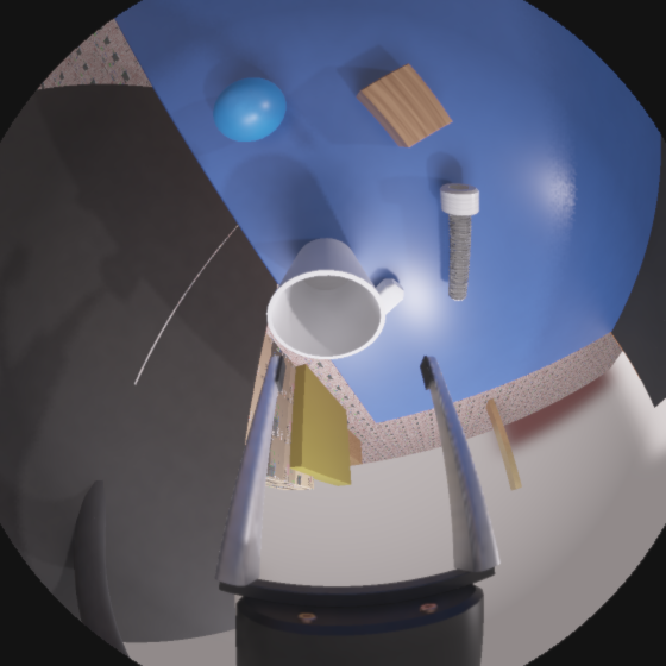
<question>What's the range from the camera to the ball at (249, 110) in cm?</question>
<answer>8.3</answer>
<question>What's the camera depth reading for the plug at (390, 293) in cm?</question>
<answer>21.3</answer>
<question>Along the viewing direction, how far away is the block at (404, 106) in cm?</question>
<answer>9.4</answer>
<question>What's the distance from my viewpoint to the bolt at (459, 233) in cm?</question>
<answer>16.1</answer>
